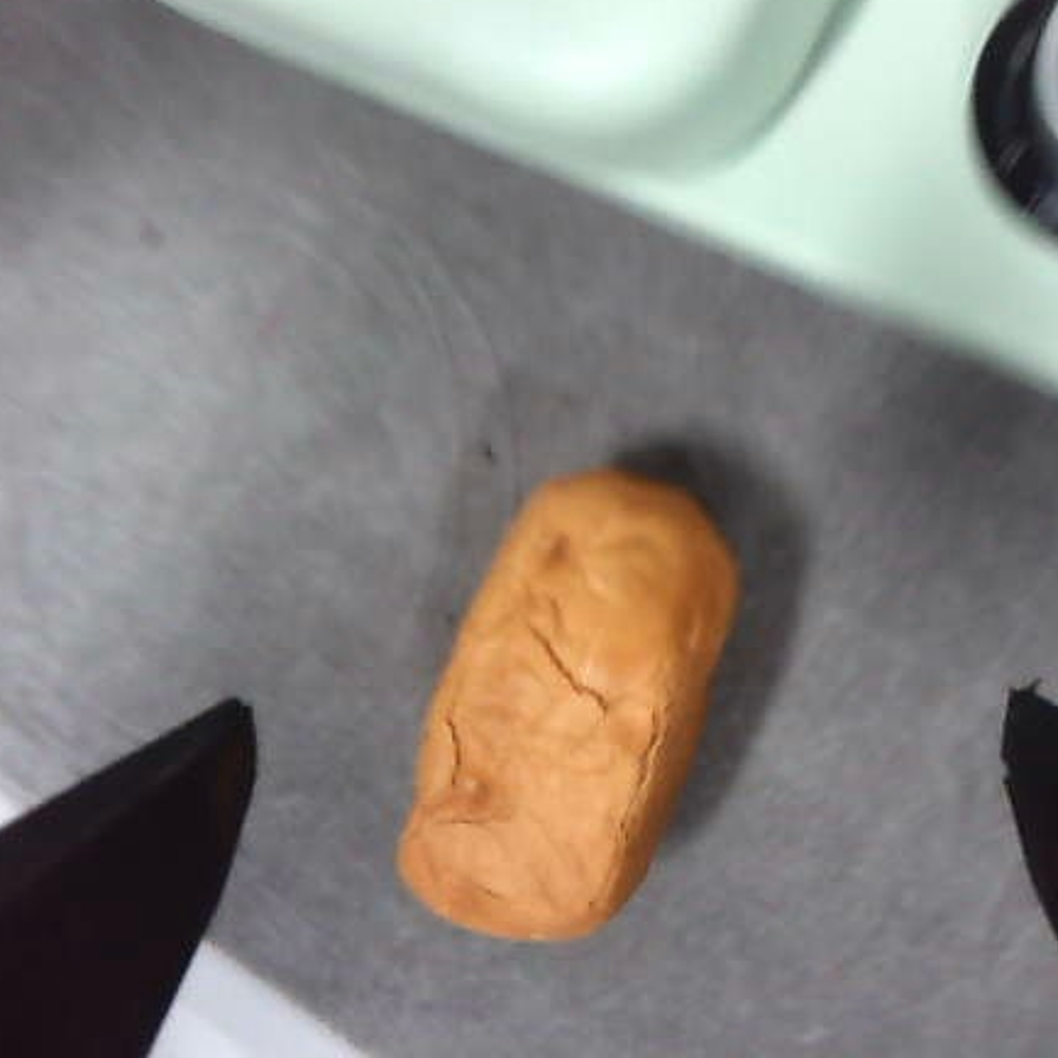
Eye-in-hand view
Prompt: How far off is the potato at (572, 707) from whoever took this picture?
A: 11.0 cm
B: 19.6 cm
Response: B: 19.6 cm

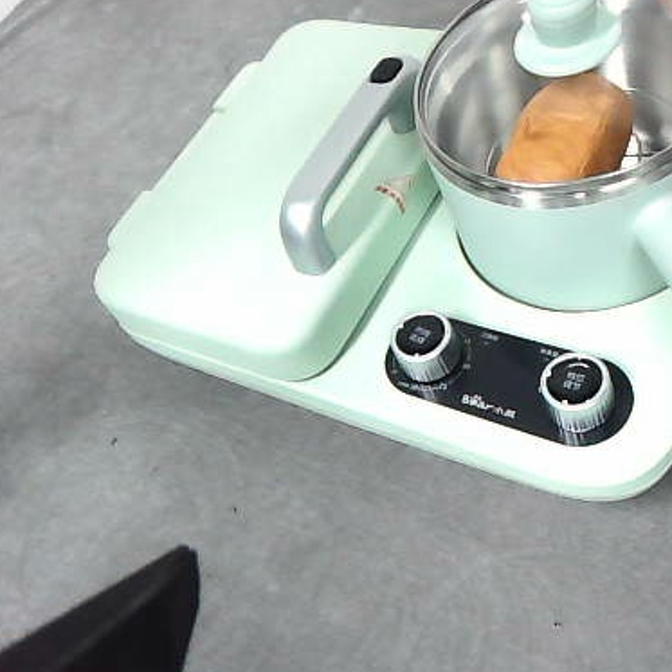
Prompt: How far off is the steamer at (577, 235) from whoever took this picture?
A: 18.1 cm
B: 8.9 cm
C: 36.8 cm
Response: C: 36.8 cm

